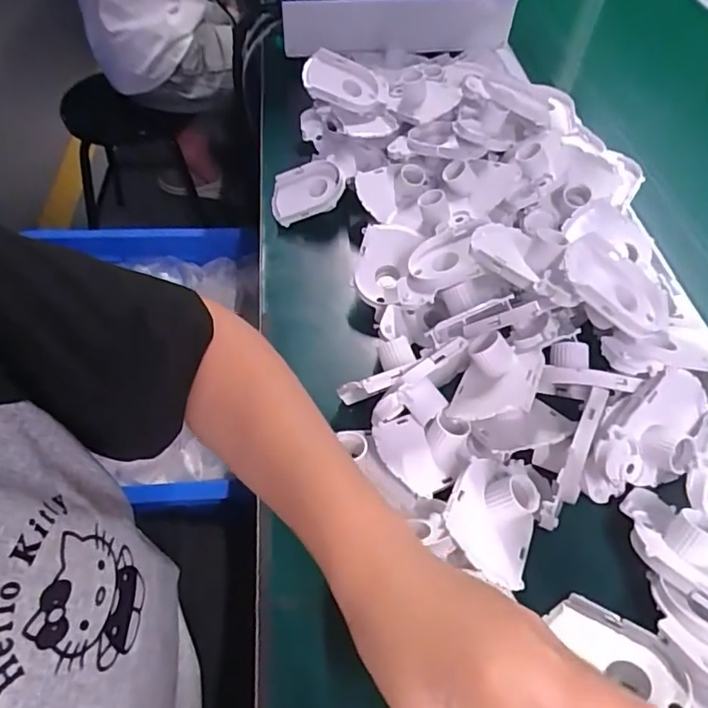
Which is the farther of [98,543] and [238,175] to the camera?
[238,175]

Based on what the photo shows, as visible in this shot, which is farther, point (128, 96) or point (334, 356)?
point (128, 96)

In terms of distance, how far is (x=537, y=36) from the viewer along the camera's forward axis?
2.669 ft

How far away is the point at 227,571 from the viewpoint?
528 mm

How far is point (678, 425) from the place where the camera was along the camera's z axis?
40.0 centimetres

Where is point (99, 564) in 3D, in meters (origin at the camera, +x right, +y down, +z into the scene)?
(-0.125, 0.104, 0.267)

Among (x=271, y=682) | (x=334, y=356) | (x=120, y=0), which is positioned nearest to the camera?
(x=271, y=682)

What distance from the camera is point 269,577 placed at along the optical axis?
14.37 inches

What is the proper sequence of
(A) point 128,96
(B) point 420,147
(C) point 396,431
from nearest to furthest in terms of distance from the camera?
(C) point 396,431 → (B) point 420,147 → (A) point 128,96

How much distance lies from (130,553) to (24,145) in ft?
4.60

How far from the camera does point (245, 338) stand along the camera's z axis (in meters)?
0.34

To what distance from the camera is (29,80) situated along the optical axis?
1.22 metres

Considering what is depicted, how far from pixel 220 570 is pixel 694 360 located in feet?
1.46

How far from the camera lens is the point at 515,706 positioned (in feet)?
0.59

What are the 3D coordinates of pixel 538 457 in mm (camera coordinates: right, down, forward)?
(134, 75, 403)

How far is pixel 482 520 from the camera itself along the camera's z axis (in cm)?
37.0

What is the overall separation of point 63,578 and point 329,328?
12.49 inches

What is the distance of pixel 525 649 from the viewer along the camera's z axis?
202 millimetres

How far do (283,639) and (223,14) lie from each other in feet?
3.64

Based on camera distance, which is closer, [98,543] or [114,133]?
[98,543]

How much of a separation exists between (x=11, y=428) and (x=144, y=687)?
17.4 centimetres

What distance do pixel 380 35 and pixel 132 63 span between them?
529 millimetres

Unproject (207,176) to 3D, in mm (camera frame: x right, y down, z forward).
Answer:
(-352, -426, 1283)
